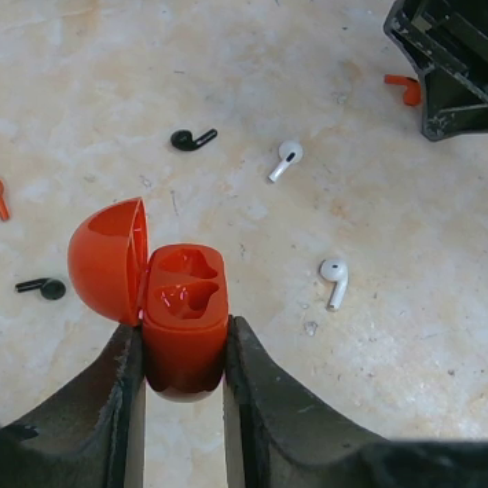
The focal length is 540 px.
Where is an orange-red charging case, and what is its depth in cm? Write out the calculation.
Position in the image: (171, 292)
Opposite edges: (100, 212), (223, 367)
Apparent size = √((223 - 100)² + (367 - 212)²) = 198 px
True size ≈ 5.1 cm
Depth = focal length · true size / apparent size = 540 · 5.1 / 198 = 13.9 cm
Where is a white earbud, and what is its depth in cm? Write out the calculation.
Position in the image: (333, 268)
Opposite edges: (331, 259), (340, 302)
Apparent size = √((340 - 331)² + (302 - 259)²) = 44 px
True size ≈ 2.8 cm
Depth = focal length · true size / apparent size = 540 · 2.8 / 44 = 34.4 cm
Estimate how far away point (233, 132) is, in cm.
37.9
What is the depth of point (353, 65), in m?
0.397
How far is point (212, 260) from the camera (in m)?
0.143
